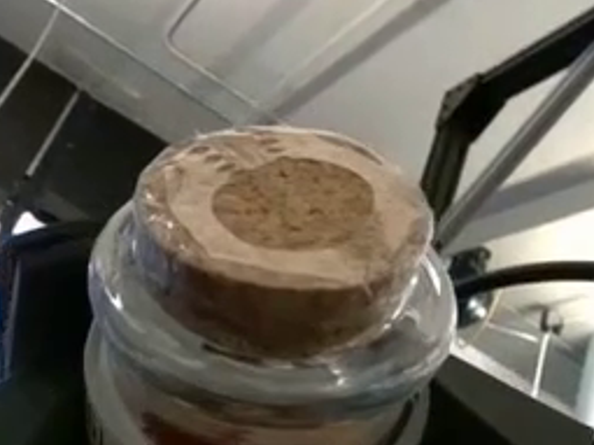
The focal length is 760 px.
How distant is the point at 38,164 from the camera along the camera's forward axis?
3168mm

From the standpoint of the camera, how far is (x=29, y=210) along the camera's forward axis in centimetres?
312.1

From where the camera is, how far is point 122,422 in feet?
0.26

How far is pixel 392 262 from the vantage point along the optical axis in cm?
7.6

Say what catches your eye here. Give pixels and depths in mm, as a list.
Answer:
- jar [259,392]: 72 mm

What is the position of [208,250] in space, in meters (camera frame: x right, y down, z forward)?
(-0.009, 0.003, 0.073)

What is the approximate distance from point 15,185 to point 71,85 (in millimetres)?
543

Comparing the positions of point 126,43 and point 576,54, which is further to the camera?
point 126,43

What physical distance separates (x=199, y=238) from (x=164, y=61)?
3.09 m

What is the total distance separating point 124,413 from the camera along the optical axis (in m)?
0.08

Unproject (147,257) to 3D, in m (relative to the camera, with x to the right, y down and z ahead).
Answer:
(-0.016, 0.004, 0.077)

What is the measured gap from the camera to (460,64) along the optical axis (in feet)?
8.64

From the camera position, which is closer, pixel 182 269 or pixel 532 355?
pixel 182 269

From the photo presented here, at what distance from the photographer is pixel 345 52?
2724mm

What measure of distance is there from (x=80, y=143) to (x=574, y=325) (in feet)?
7.92

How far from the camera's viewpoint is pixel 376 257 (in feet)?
0.25

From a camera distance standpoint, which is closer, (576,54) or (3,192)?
(576,54)

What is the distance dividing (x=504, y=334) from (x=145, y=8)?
2.20m
